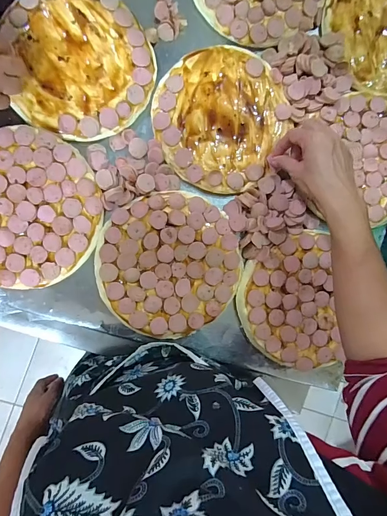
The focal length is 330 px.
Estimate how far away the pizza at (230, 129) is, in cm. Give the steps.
Edges: (222, 44), (221, 194)
Real size ≈ 21.1 cm
Apparent size = √((222 − 221)² + (194 − 44)²) = 150 px
Distance from the camera = focal length × real size ÷ apparent size = 330 × 21.1 ÷ 150 = 46.4 cm
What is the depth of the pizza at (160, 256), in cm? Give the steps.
Edges: (94, 264), (242, 264)
Real size ≈ 20.6 cm
Apparent size = 242 − 94 = 148 px
Distance from the camera = focal length × real size ÷ apparent size = 330 × 20.6 ÷ 148 = 45.9 cm
